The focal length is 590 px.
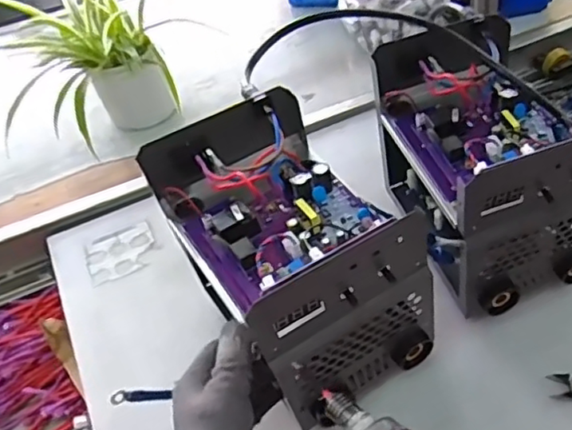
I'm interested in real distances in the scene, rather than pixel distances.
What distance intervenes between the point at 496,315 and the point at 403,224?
0.607ft

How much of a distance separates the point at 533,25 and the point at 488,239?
0.56 meters

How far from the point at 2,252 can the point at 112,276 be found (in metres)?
0.16

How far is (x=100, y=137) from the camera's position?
0.88 metres

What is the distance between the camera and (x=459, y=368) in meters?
0.54

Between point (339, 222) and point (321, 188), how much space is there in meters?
0.04

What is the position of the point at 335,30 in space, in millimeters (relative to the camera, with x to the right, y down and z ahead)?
(88, -298, 989)

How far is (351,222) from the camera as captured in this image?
0.50 meters

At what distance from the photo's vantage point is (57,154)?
884 mm

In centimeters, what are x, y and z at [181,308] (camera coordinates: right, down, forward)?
(-10.7, 10.3, 67.6)

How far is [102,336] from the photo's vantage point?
659 mm

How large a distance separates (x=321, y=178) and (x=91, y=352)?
0.31m

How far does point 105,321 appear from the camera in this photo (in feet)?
2.21

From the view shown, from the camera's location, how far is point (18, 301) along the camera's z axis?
2.520 ft

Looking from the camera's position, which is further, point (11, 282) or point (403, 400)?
point (11, 282)

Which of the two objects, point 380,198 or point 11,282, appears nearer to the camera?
point 380,198

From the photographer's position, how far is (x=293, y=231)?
19.47 inches

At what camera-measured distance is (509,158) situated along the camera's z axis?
1.485 ft

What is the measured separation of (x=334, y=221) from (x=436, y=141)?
0.13 metres

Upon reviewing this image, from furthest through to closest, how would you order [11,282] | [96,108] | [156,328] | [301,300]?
[96,108]
[11,282]
[156,328]
[301,300]

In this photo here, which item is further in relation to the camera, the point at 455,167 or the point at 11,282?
the point at 11,282

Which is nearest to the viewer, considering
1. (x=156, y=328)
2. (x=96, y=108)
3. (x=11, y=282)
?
(x=156, y=328)

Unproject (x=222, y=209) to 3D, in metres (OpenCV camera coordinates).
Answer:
(-0.049, -0.003, 0.521)
